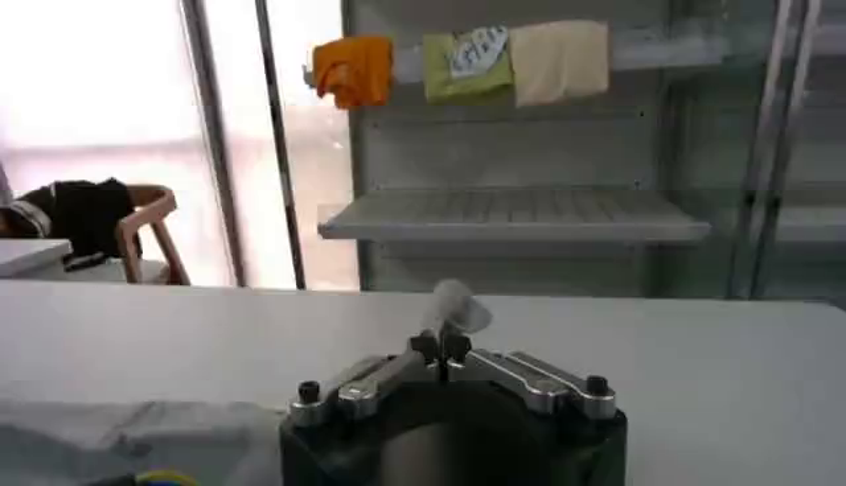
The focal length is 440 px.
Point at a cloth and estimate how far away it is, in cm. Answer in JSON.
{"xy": [559, 49], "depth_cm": 89.0}
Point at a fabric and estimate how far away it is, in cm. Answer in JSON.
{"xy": [465, 60], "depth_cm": 92.8}
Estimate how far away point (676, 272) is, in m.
1.158
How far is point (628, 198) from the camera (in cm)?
117.6
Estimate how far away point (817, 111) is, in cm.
114.4
